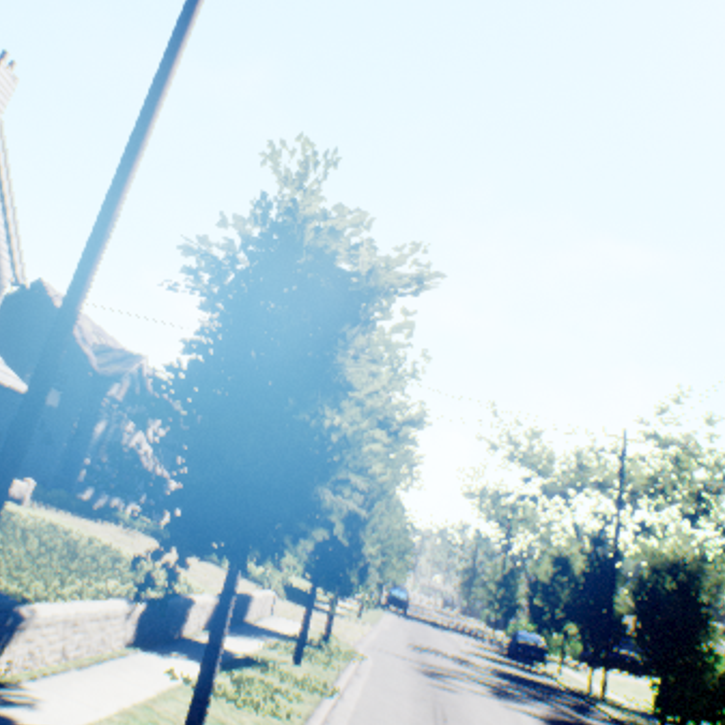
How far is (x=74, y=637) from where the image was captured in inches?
399

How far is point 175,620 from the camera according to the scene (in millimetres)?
14810

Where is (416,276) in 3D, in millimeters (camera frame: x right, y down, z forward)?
(691, -1246, 9647)

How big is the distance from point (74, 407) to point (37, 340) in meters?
4.93

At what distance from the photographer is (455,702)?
1963cm

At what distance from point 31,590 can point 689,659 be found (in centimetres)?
2098

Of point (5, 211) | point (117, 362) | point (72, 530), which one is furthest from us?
point (117, 362)

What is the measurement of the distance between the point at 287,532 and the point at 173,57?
5926mm

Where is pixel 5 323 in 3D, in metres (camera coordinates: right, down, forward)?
(-21.48, -2.33, 38.77)

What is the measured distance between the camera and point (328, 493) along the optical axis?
8614mm

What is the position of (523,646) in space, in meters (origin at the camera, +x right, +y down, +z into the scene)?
(9.00, 16.22, 45.59)

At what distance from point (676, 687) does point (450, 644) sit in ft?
35.2

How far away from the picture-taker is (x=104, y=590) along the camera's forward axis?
18.2 m

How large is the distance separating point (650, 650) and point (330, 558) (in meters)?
15.0

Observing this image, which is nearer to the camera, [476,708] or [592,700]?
[476,708]

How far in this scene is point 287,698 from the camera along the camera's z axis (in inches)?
493

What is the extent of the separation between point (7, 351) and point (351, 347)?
3610 centimetres

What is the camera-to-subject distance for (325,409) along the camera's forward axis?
7953 mm

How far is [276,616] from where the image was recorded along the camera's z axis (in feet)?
84.2

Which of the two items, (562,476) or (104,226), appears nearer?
(104,226)

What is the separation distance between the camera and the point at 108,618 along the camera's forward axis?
36.9ft

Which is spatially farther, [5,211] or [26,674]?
[5,211]

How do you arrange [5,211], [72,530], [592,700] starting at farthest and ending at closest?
[592,700]
[72,530]
[5,211]
